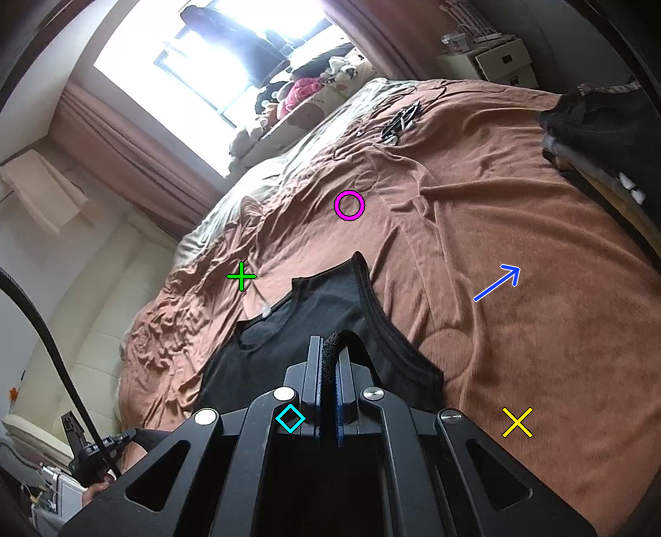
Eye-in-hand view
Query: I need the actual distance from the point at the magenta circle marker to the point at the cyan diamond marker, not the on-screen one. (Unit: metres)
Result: 0.443 meters
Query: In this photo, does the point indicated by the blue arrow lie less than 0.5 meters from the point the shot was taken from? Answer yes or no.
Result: Yes
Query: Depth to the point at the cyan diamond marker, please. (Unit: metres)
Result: 0.078 meters
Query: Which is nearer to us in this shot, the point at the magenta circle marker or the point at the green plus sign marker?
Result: The point at the magenta circle marker
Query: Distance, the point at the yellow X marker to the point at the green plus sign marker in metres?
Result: 0.653 meters
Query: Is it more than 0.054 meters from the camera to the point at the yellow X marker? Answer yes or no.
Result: Yes
